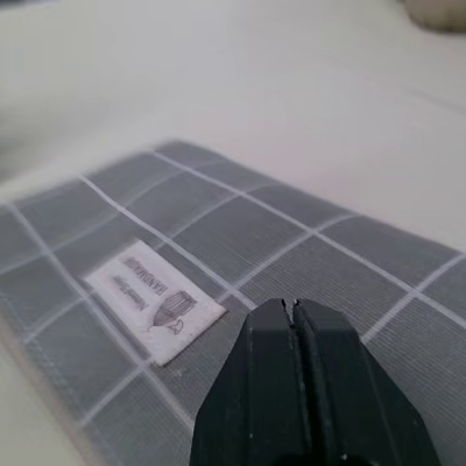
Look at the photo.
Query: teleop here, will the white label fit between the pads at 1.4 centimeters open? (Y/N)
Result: N
